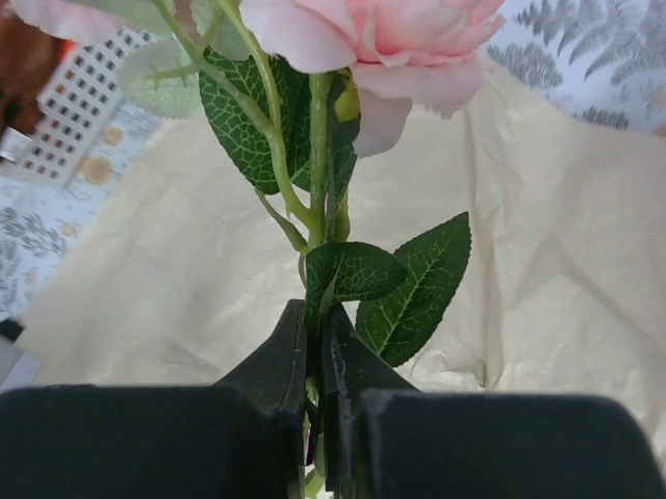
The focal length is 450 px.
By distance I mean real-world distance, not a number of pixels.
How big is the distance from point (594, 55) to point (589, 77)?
0.02 metres

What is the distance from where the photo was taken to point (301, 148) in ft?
0.35

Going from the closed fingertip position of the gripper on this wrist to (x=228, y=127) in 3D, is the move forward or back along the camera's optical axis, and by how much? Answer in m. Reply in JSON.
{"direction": "back", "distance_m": 0.043}

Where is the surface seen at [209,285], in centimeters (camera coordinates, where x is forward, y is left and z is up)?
(41.1, 11.4, -3.3)

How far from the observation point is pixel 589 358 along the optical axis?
0.28 meters

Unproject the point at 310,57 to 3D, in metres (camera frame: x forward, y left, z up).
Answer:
(0.084, 0.004, 0.036)

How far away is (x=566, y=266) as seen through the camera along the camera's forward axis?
0.31 m

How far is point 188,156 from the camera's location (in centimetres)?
43.5

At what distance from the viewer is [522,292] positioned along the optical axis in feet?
1.04

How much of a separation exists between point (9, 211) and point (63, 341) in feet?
0.51

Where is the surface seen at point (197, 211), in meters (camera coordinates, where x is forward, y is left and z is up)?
(0.424, 0.129, 0.036)

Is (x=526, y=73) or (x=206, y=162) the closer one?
(x=526, y=73)

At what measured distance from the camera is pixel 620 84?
0.38m

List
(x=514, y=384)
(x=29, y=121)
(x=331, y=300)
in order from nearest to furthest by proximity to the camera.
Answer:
(x=331, y=300)
(x=514, y=384)
(x=29, y=121)

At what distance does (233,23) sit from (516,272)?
0.939 feet

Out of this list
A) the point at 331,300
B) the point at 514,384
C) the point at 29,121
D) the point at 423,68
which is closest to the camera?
the point at 423,68

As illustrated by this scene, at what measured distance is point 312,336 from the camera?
111mm

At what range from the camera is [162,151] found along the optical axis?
1.445 ft

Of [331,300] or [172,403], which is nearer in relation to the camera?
[172,403]

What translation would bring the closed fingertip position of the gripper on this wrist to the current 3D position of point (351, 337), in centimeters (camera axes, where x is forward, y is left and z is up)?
(-4.2, -1.0, -0.1)

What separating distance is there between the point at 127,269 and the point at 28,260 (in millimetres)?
116

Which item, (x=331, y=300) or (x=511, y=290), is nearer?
(x=331, y=300)

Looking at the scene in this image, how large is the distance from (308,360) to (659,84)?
422 millimetres

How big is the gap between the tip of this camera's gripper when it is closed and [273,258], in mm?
261

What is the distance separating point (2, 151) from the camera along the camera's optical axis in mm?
359

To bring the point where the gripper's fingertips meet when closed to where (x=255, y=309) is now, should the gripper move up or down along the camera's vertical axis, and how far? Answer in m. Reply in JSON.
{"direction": "down", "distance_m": 0.034}
